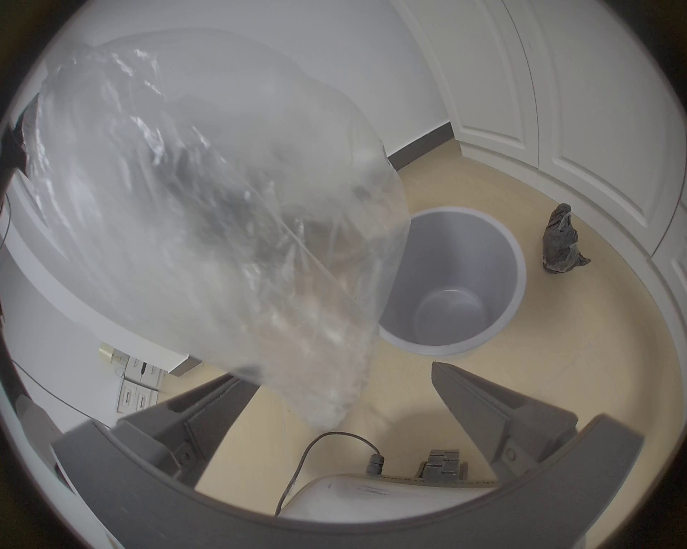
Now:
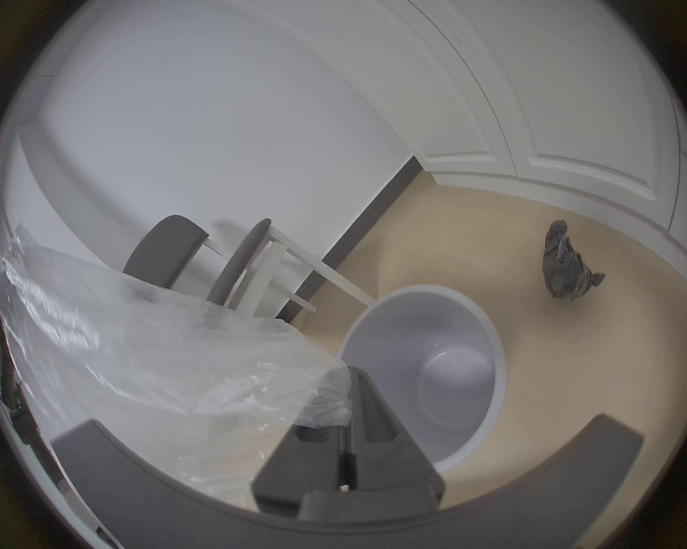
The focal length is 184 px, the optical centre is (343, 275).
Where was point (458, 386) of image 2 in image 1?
[453, 322]
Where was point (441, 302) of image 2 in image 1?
[470, 226]
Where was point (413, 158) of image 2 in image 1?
[449, 124]
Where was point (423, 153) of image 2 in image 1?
[460, 122]
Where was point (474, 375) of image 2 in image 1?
[469, 314]
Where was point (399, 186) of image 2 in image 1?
[424, 146]
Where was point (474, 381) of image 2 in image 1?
[468, 320]
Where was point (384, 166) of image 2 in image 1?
[416, 123]
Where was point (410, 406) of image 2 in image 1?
[409, 332]
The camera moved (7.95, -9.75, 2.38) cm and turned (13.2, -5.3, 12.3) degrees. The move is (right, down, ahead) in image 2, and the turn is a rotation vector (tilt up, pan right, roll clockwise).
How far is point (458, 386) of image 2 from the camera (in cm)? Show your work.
Same point in image 1: (453, 322)
Lens distortion: too large to triangulate
Depth ≈ 30.6 cm
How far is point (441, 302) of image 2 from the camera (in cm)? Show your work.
Same point in image 1: (470, 226)
Lens distortion: too large to triangulate
Depth ≈ 22.1 cm
